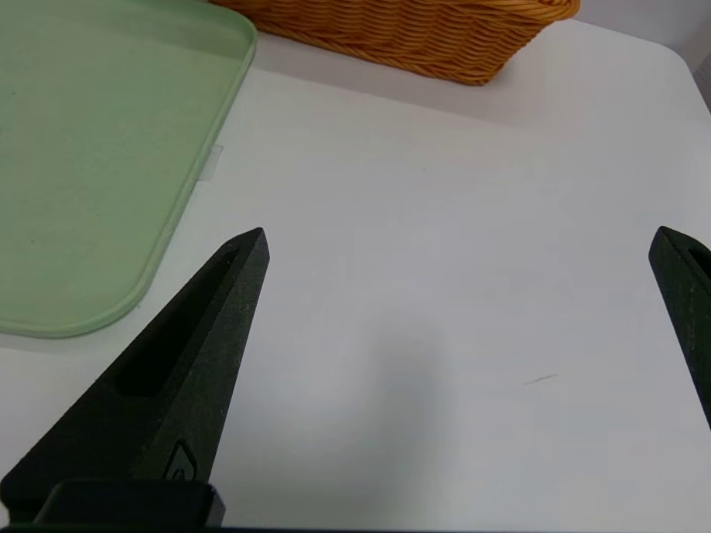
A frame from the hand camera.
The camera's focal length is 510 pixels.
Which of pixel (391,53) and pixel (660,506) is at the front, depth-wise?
pixel (660,506)
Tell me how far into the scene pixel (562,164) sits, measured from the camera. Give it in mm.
~363 millimetres
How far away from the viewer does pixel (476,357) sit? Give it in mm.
~254 millimetres
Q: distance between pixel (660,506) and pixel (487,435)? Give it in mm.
~88 millimetres
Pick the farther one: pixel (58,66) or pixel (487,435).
pixel (58,66)
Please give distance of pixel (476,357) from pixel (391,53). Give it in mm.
~251 millimetres
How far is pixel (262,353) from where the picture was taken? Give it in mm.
~240 millimetres
